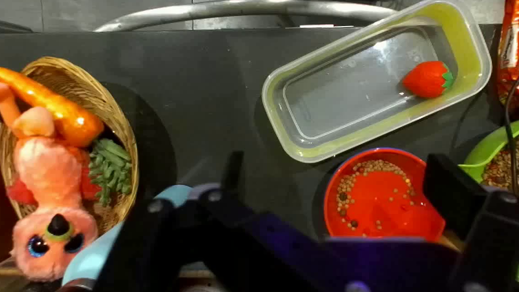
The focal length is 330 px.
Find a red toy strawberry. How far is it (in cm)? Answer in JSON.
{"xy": [429, 79], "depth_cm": 37.7}
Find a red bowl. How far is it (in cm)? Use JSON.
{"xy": [408, 219], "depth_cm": 42.5}
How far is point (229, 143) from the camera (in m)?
0.442
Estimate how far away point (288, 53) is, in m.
0.424
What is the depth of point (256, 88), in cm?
43.1
